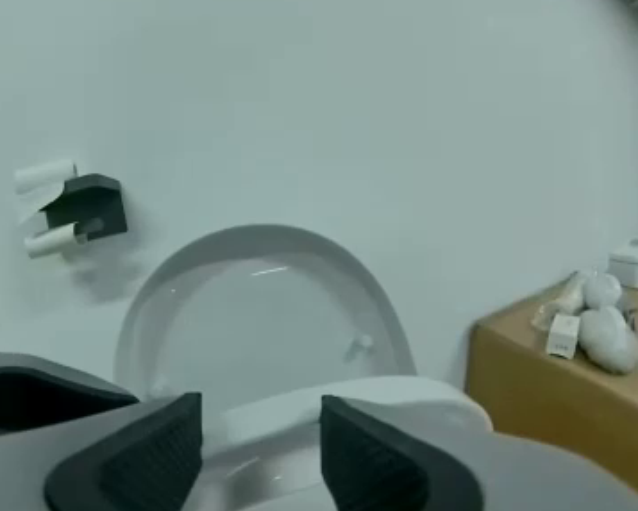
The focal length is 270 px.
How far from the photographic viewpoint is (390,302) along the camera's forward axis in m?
0.33

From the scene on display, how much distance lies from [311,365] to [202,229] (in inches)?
11.87

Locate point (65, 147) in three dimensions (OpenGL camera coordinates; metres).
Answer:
(-0.465, 0.215, -0.349)

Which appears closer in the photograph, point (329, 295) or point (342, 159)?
point (329, 295)

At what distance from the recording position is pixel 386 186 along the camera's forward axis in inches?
21.96

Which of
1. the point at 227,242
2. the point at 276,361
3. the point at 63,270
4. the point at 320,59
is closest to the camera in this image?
the point at 227,242

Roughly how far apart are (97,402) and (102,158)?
0.47 m

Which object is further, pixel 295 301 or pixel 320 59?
pixel 320 59

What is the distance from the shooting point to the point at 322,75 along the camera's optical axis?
19.31 inches

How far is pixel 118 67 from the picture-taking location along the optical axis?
36.3 centimetres

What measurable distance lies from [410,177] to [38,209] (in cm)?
68.4

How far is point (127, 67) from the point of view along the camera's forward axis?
37.0cm

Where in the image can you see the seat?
[397,392]

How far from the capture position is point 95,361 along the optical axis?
16.20 inches

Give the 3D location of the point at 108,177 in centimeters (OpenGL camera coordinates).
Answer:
(-34.4, 13.6, -35.4)

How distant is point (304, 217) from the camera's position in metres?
0.51

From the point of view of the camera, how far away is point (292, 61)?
46.9 centimetres

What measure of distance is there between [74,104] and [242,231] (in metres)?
0.46
